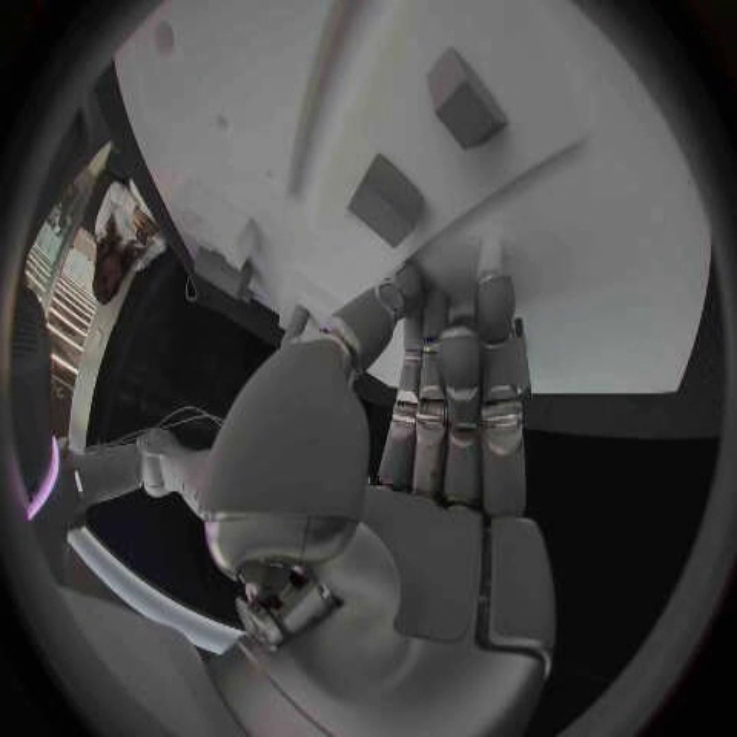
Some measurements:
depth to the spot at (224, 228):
12 cm
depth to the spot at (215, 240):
13 cm
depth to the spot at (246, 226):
12 cm
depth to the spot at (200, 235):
13 cm
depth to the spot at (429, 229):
8 cm
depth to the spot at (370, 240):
10 cm
